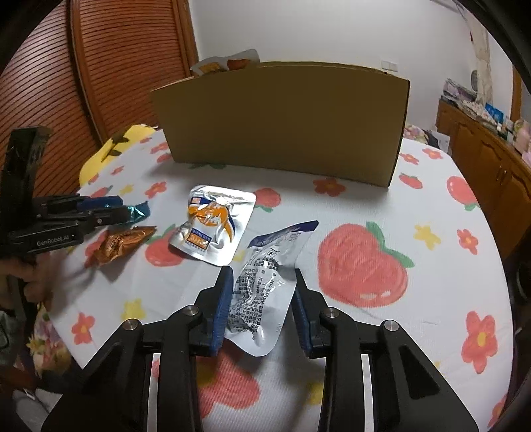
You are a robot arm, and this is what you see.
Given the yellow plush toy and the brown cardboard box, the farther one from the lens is the yellow plush toy.
